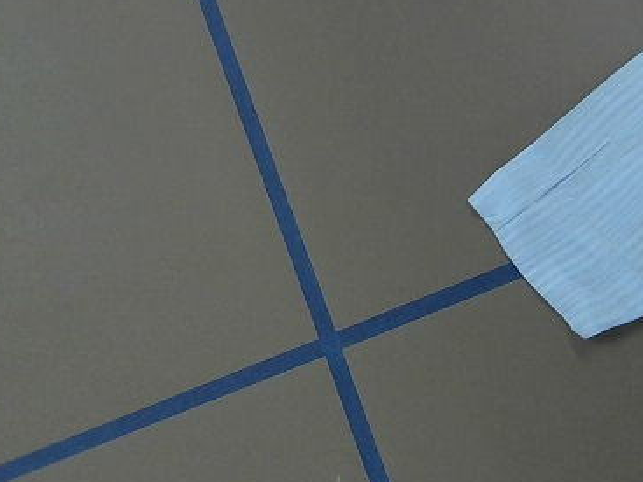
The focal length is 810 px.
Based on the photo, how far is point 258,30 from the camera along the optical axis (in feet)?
1.61

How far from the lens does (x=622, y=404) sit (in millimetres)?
422

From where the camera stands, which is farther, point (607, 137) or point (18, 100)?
point (18, 100)

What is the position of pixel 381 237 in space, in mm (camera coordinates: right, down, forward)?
(34, -2, 459)

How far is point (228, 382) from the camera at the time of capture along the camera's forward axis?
466 millimetres

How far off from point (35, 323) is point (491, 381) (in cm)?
26.3

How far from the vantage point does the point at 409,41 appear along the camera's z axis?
0.47m

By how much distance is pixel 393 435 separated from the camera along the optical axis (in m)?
0.44

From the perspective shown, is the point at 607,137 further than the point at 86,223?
No

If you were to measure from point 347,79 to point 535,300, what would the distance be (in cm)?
16.7

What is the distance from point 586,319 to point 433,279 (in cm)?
8.5

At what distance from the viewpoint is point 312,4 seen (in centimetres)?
48.7

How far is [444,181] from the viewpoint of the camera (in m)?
0.46

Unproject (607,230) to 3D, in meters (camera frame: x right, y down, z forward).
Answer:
(0.156, -0.005, 0.434)

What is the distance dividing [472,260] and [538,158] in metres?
0.07

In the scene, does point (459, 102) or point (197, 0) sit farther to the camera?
point (197, 0)

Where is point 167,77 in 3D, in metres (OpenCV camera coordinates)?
(-0.093, -0.099, 0.499)

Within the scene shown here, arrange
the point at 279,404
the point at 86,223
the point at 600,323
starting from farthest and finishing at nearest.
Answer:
the point at 86,223 → the point at 279,404 → the point at 600,323

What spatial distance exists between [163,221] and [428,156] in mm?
159

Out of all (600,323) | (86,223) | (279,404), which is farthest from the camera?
(86,223)

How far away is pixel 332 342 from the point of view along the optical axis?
457mm

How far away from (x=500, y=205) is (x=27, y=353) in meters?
0.28

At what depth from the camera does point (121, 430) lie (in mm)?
474
